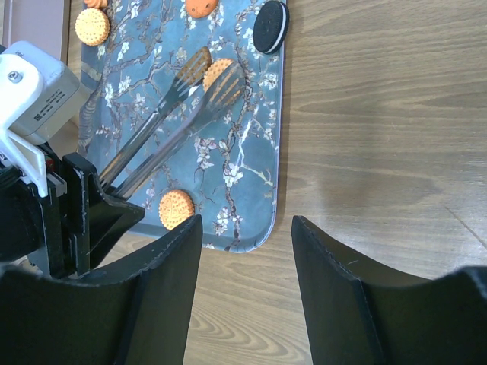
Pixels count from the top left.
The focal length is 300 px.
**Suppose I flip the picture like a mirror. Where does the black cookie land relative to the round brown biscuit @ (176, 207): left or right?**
left

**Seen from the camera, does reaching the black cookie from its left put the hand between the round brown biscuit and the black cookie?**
yes

